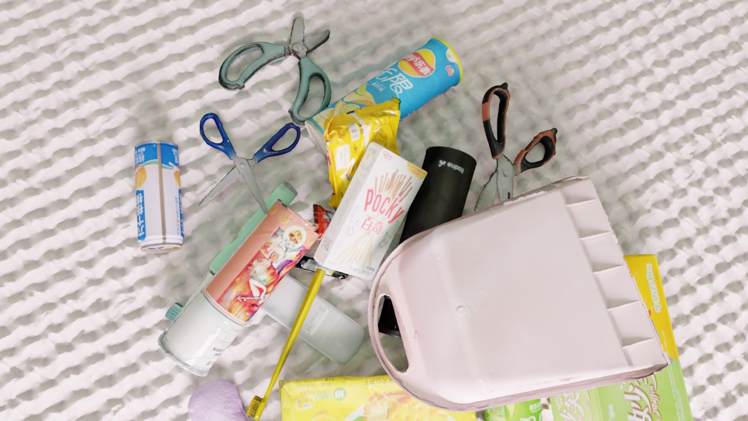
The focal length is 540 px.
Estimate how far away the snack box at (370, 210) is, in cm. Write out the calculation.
Edge pixels: (399, 156), (340, 272)
Real span across the view ≈ 15.9 cm
Span in the image = √((399 - 340)² + (272 - 156)²) = 130 px
Depth = focal length · real span / span in the image = 540 · 15.9 / 130 = 66.0 cm
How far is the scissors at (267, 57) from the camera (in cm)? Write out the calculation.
Edge pixels: (218, 78), (329, 79)
Real span across the view ≈ 15.1 cm
Span in the image = √((329 - 218)² + (79 - 78)²) = 111 px
Depth = focal length · real span / span in the image = 540 · 15.1 / 111 = 73.5 cm
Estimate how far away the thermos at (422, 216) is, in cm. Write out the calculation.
Edge pixels: (455, 148), (396, 337)
Real span across the view ≈ 25.0 cm
Span in the image = √((455 - 396)² + (337 - 148)²) = 198 px
Depth = focal length · real span / span in the image = 540 · 25.0 / 198 = 68.2 cm
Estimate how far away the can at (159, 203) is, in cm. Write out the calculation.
Edge pixels: (155, 141), (161, 252)
Real span across the view ≈ 13.8 cm
Span in the image = √((161 - 155)² + (252 - 141)²) = 111 px
Depth = focal length · real span / span in the image = 540 · 13.8 / 111 = 67.1 cm
